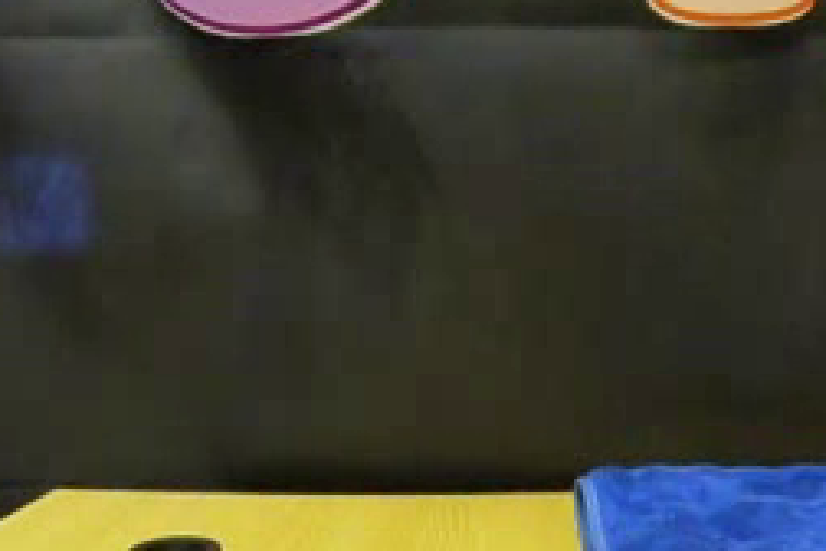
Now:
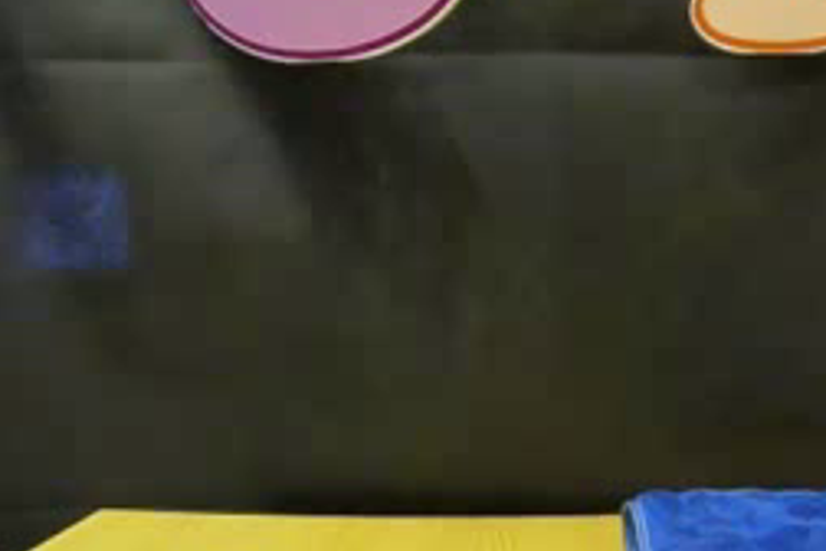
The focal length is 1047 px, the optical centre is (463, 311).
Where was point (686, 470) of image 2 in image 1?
[640, 446]
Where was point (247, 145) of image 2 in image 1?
[200, 121]
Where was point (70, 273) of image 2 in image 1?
[24, 252]
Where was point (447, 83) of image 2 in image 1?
[396, 57]
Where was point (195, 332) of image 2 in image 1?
[147, 311]
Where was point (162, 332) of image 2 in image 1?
[114, 311]
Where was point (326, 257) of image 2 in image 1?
[277, 234]
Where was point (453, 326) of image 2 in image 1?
[405, 302]
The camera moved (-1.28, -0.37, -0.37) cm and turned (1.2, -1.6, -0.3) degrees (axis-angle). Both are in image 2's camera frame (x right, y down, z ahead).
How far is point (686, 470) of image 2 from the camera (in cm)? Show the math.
Same point in image 1: (640, 446)
Lens distortion: too large to triangulate
Depth ≈ 70.0 cm
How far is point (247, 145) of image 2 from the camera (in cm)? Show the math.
Same point in image 1: (200, 121)
Lens distortion: too large to triangulate
Depth ≈ 71.1 cm
